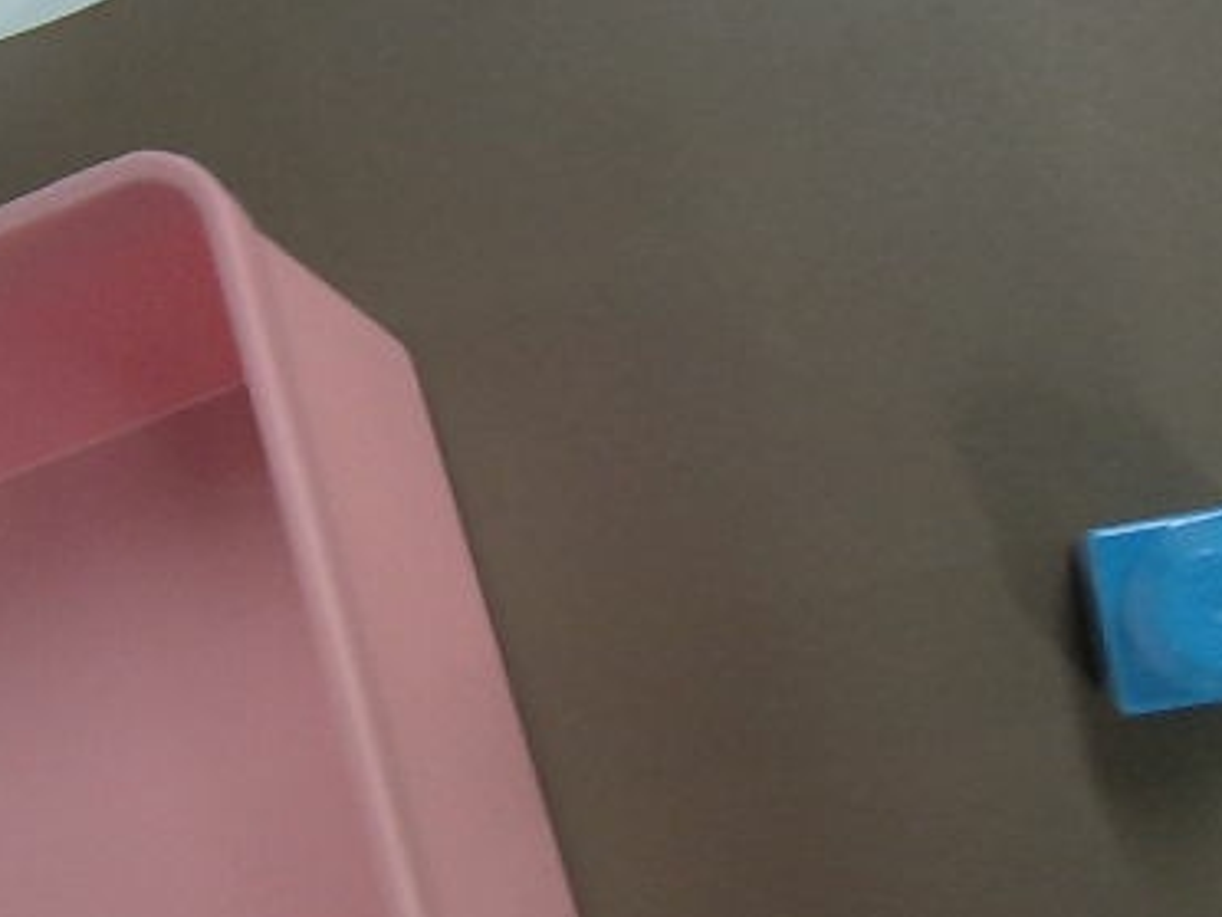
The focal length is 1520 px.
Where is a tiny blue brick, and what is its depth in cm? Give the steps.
Location: (1197, 612)
Opposite edges: (1182, 516), (1214, 704)
Apparent size = √((1214 - 1182)² + (704 - 516)²) = 191 px
Physical size ≈ 3.0 cm
Depth = focal length × physical size / apparent size = 1520 × 3.0 / 191 = 23.9 cm
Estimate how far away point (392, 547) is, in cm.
25.8
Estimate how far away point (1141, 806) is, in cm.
28.4
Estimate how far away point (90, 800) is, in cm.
33.1
